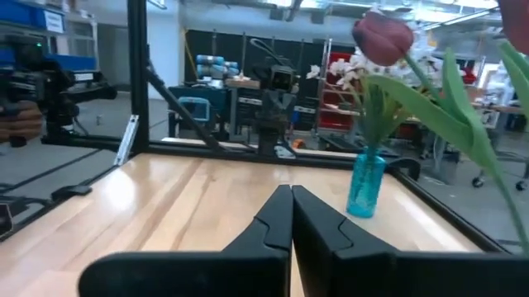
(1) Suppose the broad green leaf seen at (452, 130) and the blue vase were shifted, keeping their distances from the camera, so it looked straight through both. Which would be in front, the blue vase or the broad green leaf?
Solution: the broad green leaf
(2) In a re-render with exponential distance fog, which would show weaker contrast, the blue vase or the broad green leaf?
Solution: the blue vase
